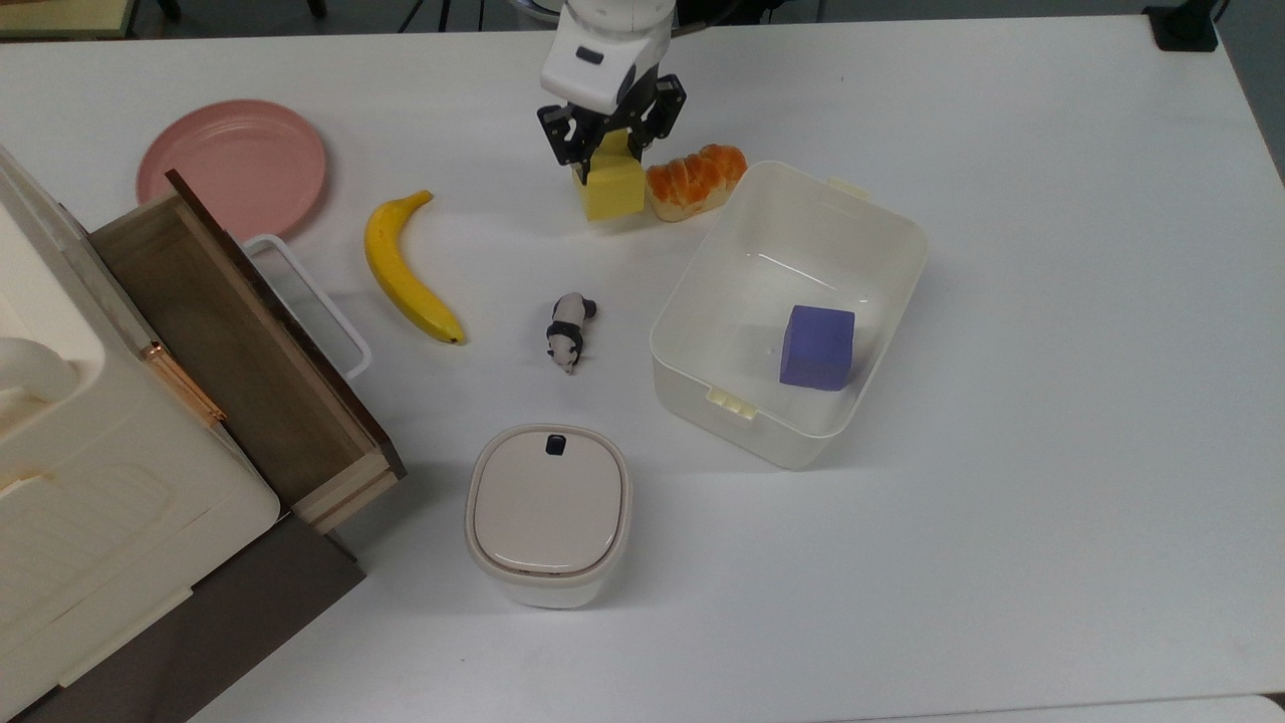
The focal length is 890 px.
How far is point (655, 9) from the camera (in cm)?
68.8
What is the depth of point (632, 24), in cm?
69.0
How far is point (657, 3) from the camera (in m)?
0.685
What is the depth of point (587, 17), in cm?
69.6
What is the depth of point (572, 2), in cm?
70.2
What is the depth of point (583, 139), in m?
0.846
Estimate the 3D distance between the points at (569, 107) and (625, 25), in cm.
13.7
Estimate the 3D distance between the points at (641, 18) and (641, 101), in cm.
10.5
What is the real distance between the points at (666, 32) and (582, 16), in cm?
7.0
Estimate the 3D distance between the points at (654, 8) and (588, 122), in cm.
15.7
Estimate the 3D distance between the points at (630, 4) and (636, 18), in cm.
1.3
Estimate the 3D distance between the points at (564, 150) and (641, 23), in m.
0.179
